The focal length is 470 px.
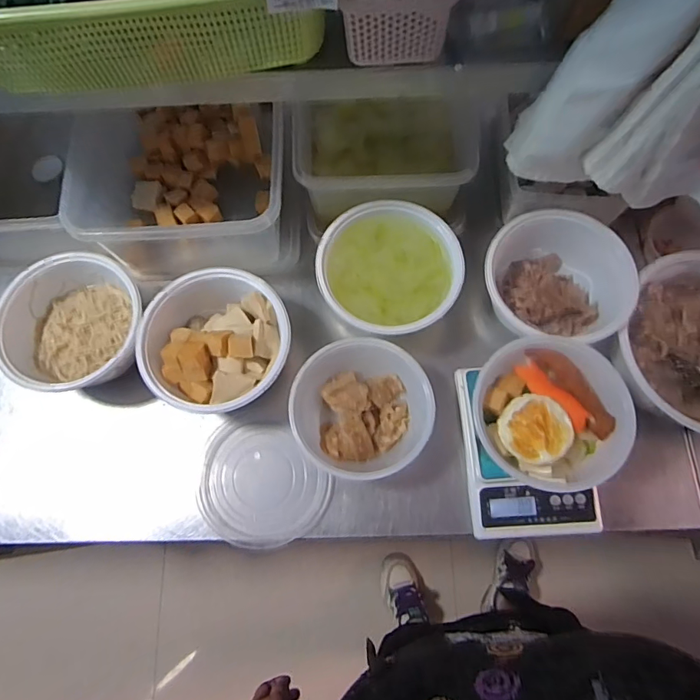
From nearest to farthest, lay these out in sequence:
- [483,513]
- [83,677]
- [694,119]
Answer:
1. [694,119]
2. [483,513]
3. [83,677]

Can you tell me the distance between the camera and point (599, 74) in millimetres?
403

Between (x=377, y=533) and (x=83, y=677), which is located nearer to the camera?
(x=377, y=533)

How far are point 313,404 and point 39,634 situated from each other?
47.26 inches

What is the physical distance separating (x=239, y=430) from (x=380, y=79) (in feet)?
2.039

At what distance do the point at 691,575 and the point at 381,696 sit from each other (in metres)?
1.355

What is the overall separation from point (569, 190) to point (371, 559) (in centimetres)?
107.1

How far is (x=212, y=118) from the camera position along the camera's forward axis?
0.711 metres

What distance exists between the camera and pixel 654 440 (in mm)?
593

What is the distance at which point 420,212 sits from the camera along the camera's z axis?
60.6 cm

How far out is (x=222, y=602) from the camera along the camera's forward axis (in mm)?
1265

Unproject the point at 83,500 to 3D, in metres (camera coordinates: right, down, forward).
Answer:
(-0.346, 0.196, 0.606)

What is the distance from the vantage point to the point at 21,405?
0.633m

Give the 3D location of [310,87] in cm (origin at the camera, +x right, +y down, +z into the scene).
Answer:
(-6.8, -45.3, 80.7)

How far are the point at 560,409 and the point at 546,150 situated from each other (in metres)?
0.273

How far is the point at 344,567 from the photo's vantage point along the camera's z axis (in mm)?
1304

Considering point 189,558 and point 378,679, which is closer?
point 378,679

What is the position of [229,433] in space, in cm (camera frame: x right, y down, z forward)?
(-15.6, 10.8, 60.6)

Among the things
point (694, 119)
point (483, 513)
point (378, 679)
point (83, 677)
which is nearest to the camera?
point (378, 679)

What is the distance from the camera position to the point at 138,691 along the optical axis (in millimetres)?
1162

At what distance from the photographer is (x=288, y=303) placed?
0.667 m

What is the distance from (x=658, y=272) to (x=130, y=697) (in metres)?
1.465

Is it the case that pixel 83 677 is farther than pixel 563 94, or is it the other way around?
pixel 83 677
